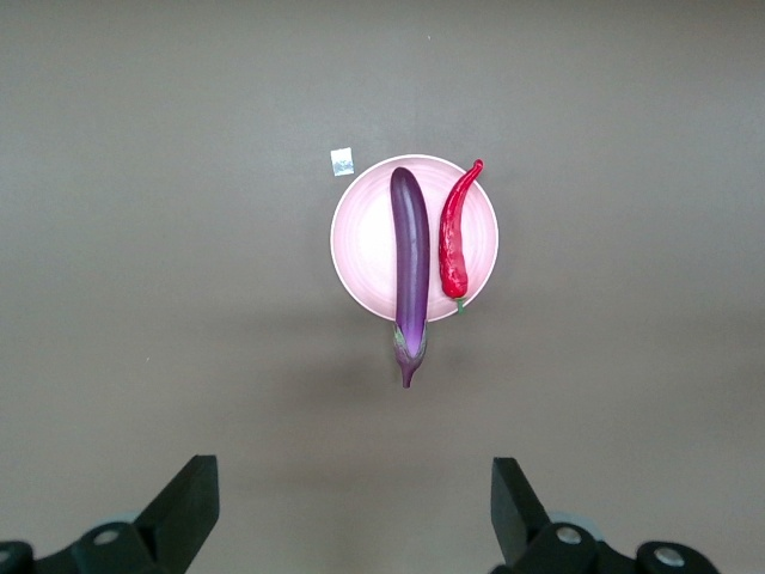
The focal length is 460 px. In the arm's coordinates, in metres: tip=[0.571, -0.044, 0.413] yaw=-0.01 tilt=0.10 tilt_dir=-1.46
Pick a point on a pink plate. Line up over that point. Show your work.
Pink plate: pixel (362, 238)
Going straight down, the gripper lands at: (373, 279)
Error right in the picture ≈ -0.011 m
Error up in the picture ≈ 0.050 m
Picture right, in the arm's axes = (cos(yaw), sin(yaw)) = (cos(-0.01), sin(-0.01)) = (1.000, -0.010)
Picture up, in the arm's axes = (-sin(yaw), cos(yaw)) = (0.010, 1.000)
Move = error right × picture right + error up × picture up = -0.011 × (1.000, -0.010) + 0.050 × (0.010, 1.000) = (-0.010, 0.050) m
Target = tip + move = (0.571, -0.044) + (-0.010, 0.050) = (0.561, 0.006) m
Distance to move = √((-0.010)² + 0.050²) = 0.051 m
Lined up before the move (within 0.02 m)? 0.051 ≥ 0.02, so no
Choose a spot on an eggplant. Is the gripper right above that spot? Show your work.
Eggplant: pixel (408, 202)
Going straight down, the gripper lands at: (373, 279)
Error right in the picture ≈ 0.041 m
Error up in the picture ≈ 0.091 m
Picture right, in the arm's axes = (cos(yaw), sin(yaw)) = (cos(-0.01), sin(-0.01)) = (1.000, -0.010)
Picture up, in the arm's axes = (-sin(yaw), cos(yaw)) = (0.010, 1.000)
Move = error right × picture right + error up × picture up = 0.041 × (1.000, -0.010) + 0.091 × (0.010, 1.000) = (0.042, 0.091) m
Target = tip + move = (0.571, -0.044) + (0.042, 0.091) = (0.613, 0.047) m
Distance to move = √(0.042² + 0.091²) = 0.100 m
Lined up (within 0.02 m)? 0.100 ≥ 0.02, so no
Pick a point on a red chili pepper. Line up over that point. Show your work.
Red chili pepper: pixel (452, 269)
Going straight down, the gripper lands at: (373, 279)
Error right in the picture ≈ 0.093 m
Error up in the picture ≈ 0.014 m
Picture right, in the arm's axes = (cos(yaw), sin(yaw)) = (cos(-0.01), sin(-0.01)) = (1.000, -0.010)
Picture up, in the arm's axes = (-sin(yaw), cos(yaw)) = (0.010, 1.000)
Move = error right × picture right + error up × picture up = 0.093 × (1.000, -0.010) + 0.014 × (0.010, 1.000) = (0.093, 0.013) m
Target = tip + move = (0.571, -0.044) + (0.093, 0.013) = (0.664, -0.031) m
Distance to move = √(0.093² + 0.013²) = 0.094 m
Lined up before the move (within 0.02 m)? 0.094 ≥ 0.02, so no
